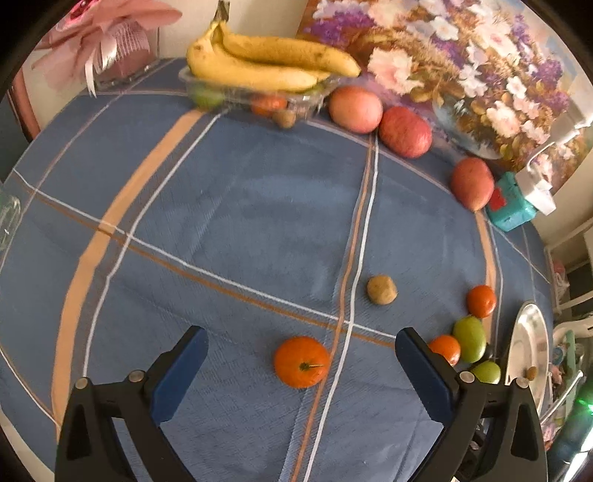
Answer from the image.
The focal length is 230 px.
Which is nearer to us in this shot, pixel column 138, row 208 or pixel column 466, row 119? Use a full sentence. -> Of the two, pixel column 138, row 208 and pixel column 466, row 119, the one nearest the camera is pixel column 138, row 208.
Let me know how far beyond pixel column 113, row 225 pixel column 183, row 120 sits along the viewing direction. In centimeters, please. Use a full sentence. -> Relative to the camera, pixel column 183, row 120 is deeper than pixel column 113, row 225 by 6.0 centimeters.
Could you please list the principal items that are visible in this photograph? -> The visible items include bananas, a clear plastic container, reddish round fruits, orange and green fruits, a small brown round object, a shiny plate, a floral picture, a pink bow, a striped blue cloth and a gripper.
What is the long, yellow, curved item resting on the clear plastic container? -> It is a bunch of bananas.
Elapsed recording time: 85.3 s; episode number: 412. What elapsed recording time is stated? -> The stated elapsed recording time is 85.3 s.
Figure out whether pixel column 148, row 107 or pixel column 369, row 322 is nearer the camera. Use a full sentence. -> Comparing pixel column 369, row 322 with pixel column 148, row 107, the nearer to the camera is pixel column 369, row 322.
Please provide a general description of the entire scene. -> The scene shows a table covered with a blue cloth patterned with white, orange and brown stripes, on which various pieces of fruit are arranged. A picture of flowers stands at the back, and a shiny plate lies near the right edge. The two dark fingers of a gripper extend into view from the bottom.
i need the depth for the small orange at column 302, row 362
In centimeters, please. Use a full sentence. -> The small orange at column 302, row 362 appears at a camera distance of 13.5 centimeters.
